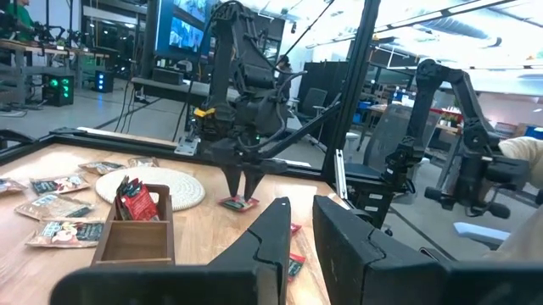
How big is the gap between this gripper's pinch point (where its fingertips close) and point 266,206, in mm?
480

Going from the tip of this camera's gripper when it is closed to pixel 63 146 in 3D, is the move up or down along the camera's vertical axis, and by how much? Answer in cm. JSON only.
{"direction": "up", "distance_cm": 4.2}

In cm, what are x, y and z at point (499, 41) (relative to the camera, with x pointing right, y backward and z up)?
(366.6, -441.9, 185.1)

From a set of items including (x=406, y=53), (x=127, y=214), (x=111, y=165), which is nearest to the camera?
(x=127, y=214)

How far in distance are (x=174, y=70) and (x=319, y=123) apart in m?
0.766

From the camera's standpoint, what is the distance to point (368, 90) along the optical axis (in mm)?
4774

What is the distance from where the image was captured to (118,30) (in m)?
4.386

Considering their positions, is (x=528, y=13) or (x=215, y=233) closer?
(x=215, y=233)

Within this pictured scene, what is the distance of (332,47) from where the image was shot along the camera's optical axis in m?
4.613

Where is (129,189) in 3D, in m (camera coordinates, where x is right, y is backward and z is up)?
(-0.197, -0.372, -0.046)

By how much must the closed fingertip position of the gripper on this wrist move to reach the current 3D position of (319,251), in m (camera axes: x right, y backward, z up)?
(0.005, 0.016, -0.014)

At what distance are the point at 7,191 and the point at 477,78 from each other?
5814mm

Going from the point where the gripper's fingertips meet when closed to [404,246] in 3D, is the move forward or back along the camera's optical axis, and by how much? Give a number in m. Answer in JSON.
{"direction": "back", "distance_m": 0.045}

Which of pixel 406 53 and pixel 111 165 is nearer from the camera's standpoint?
pixel 111 165

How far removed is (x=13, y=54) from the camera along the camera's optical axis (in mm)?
3489

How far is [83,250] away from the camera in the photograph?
347 mm

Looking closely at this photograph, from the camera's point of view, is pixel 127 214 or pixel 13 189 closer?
pixel 127 214

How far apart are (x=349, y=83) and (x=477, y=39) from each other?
5.181 m

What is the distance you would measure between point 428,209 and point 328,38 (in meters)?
3.020

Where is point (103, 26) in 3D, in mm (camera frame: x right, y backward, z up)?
(-2700, -4320, 2052)

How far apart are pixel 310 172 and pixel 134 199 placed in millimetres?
539

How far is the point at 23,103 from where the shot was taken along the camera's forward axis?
3.546 meters

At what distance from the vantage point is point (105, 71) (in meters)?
4.569

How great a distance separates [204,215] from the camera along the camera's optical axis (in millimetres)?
491

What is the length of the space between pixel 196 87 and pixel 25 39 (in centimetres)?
378.1

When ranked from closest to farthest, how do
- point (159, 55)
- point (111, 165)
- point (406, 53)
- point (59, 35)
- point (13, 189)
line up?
1. point (13, 189)
2. point (111, 165)
3. point (159, 55)
4. point (59, 35)
5. point (406, 53)

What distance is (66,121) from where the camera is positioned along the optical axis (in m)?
3.267
